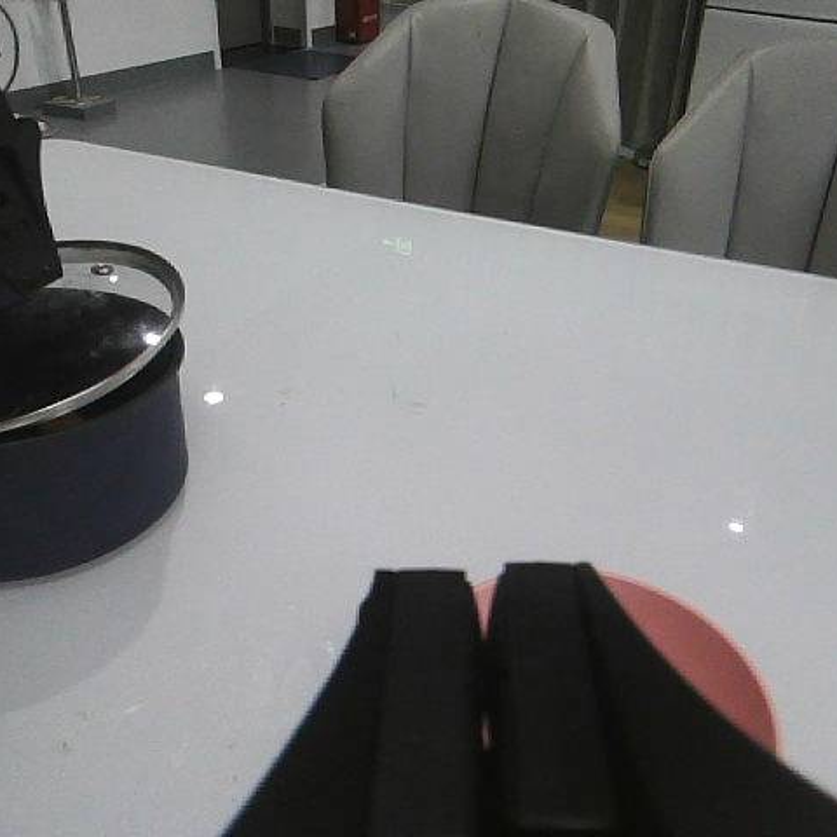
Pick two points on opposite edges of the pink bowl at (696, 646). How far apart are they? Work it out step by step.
Physical size ≈ 7.8 cm
Edges: (632, 579), (776, 729)
Size in pixels = sqrt((776 - 632)^2 + (729 - 579)^2) = 208 px
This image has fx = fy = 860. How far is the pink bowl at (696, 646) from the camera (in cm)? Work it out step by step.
Distance = focal length * physical size / size in pixels = 860 * 7.8 / 208 = 32.2 cm
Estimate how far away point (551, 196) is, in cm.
133.6
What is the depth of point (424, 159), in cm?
143.1
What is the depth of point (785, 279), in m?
0.827
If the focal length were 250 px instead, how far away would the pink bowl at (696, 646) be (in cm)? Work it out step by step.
Distance = focal length * physical size / size in pixels = 250 * 7.8 / 208 = 9.4 cm
